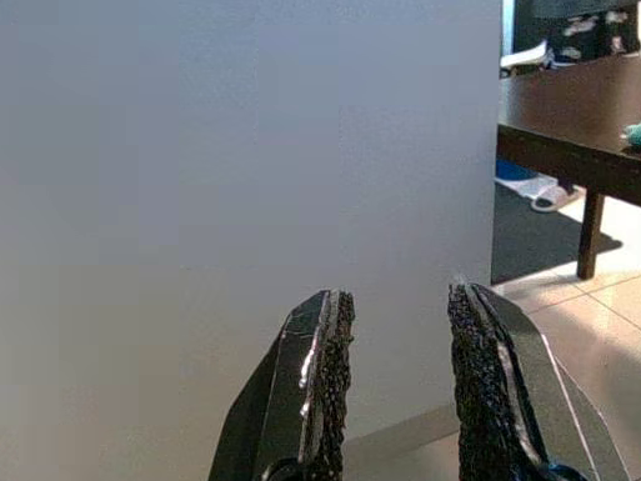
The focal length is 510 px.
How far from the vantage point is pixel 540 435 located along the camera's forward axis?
66mm

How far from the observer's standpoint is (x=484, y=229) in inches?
35.90

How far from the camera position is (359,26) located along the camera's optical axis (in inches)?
27.48

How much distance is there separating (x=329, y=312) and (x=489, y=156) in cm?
83.0

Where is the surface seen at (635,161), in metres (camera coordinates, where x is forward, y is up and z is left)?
(0.668, 0.107, -0.428)

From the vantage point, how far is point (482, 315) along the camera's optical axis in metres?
0.090

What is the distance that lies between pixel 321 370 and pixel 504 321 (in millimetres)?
33

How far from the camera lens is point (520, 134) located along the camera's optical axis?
84.4 centimetres

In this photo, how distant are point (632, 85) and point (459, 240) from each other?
20.30 inches

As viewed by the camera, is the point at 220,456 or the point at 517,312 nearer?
the point at 220,456

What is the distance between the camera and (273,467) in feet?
0.216

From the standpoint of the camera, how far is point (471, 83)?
2.611 feet

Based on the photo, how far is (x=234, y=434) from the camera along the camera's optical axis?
7.2 centimetres

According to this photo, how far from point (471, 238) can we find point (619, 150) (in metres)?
0.283

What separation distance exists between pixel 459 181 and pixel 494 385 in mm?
816

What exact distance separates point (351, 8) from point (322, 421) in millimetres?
696

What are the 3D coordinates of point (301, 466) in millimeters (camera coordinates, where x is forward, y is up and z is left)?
(68, -30, 3)

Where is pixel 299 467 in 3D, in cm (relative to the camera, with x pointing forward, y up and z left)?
(6.7, -3.0, 0.3)

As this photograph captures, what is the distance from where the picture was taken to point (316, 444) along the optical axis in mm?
76
